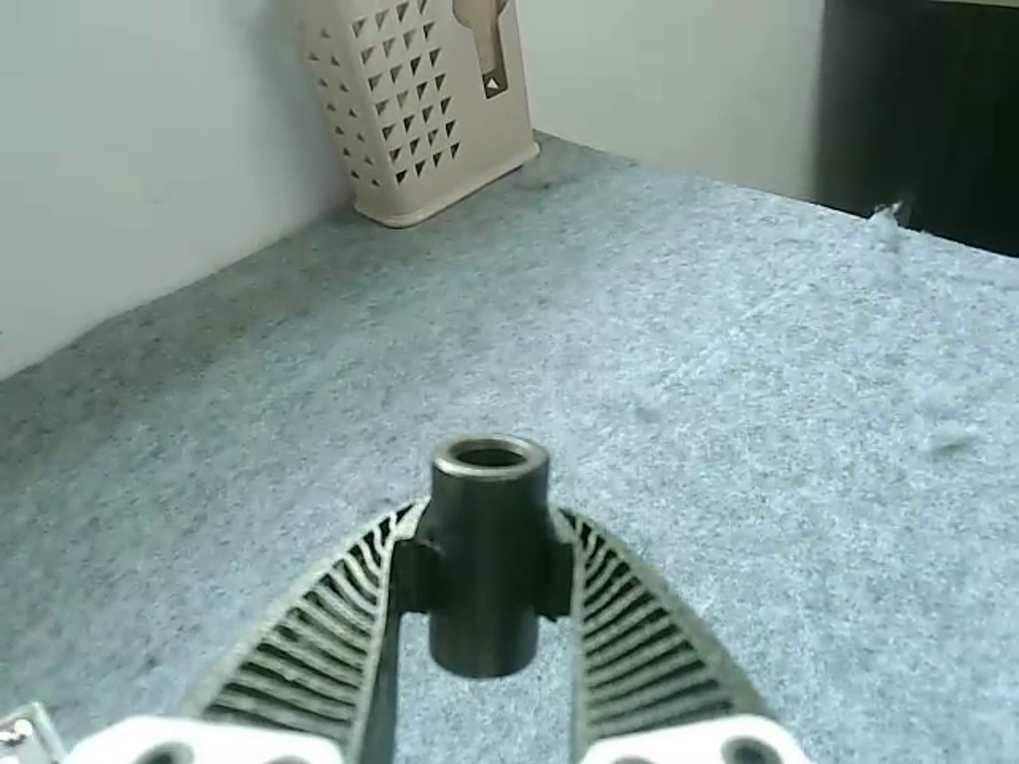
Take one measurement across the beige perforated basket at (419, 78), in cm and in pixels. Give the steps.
Physical span ≈ 14.2 cm
Opposite edges: (327, 117), (524, 86)
Apparent span = √((524 - 327)² + (117 - 86)²) = 199 px
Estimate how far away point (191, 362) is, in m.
0.411
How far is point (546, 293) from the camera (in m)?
0.417
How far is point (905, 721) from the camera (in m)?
0.215
